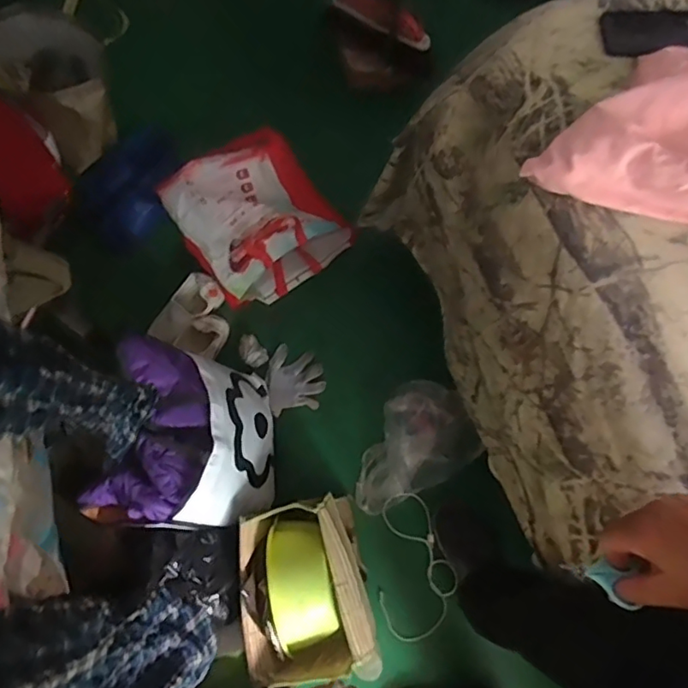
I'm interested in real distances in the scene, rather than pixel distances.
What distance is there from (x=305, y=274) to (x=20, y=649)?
3.916 feet

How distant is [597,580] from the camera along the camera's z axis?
1.641ft

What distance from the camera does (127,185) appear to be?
1476mm

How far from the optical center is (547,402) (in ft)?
2.678

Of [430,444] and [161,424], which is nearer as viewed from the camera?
[161,424]

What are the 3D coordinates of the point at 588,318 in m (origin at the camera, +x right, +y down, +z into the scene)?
(0.327, -0.034, 0.747)

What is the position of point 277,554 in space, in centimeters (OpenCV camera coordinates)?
(-13.4, 42.7, 112.9)

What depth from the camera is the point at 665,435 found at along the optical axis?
0.693 metres

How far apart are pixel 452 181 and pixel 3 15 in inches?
52.38

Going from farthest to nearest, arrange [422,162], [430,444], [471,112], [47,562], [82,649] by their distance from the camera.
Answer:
1. [430,444]
2. [422,162]
3. [471,112]
4. [47,562]
5. [82,649]

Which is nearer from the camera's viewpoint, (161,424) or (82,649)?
(82,649)

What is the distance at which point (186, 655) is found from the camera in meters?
0.620

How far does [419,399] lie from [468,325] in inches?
14.68

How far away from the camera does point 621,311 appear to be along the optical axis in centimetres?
72.0

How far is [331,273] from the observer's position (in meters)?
1.498

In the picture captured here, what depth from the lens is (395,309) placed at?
1.517 meters

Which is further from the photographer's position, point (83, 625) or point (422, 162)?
point (422, 162)

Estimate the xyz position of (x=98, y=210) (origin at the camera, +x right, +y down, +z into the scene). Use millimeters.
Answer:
(-666, -364, 1516)

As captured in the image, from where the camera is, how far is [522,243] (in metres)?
0.820

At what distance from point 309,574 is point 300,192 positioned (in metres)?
0.937

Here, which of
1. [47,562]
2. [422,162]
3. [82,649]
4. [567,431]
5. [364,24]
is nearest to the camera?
[82,649]

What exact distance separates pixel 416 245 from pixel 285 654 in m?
0.846

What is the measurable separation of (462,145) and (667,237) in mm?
353
